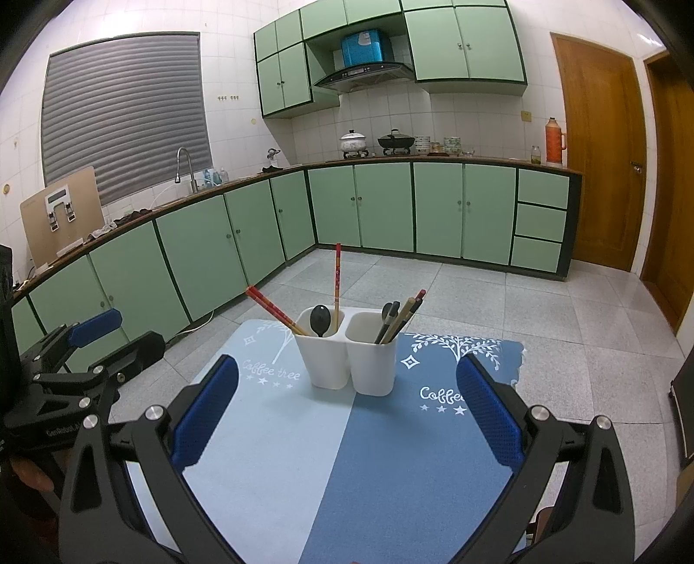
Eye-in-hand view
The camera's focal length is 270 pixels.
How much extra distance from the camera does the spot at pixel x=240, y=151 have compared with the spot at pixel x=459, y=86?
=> 0.65 metres
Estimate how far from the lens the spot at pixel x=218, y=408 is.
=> 0.09 metres
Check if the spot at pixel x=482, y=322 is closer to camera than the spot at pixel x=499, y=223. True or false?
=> true
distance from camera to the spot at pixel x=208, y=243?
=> 1.46 metres
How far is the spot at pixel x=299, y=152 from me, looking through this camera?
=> 2.66 metres
